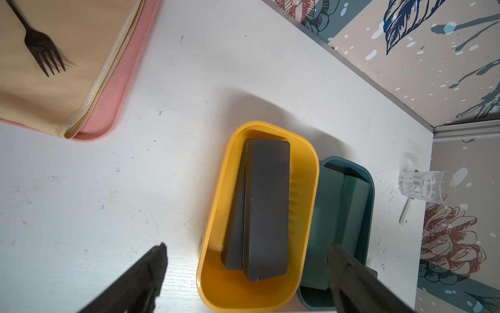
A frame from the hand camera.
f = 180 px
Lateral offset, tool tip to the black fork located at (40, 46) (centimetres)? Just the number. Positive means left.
24.2

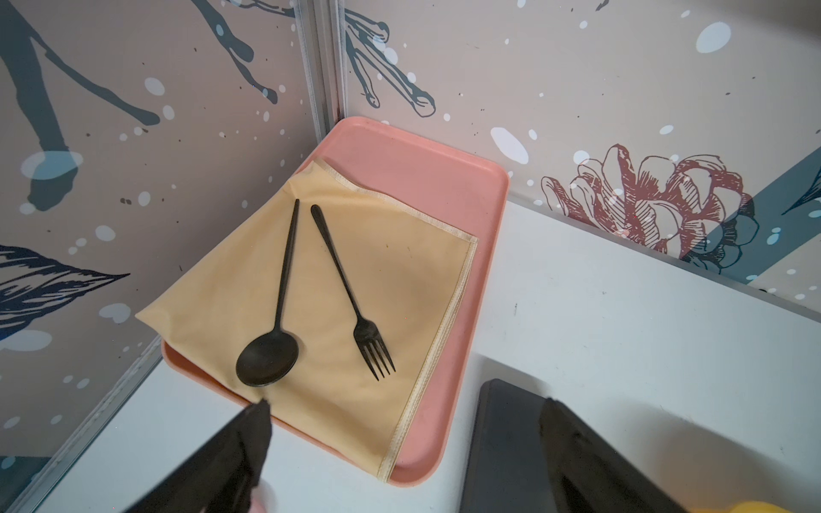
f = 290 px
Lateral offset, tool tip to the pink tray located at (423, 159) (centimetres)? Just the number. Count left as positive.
-2.6

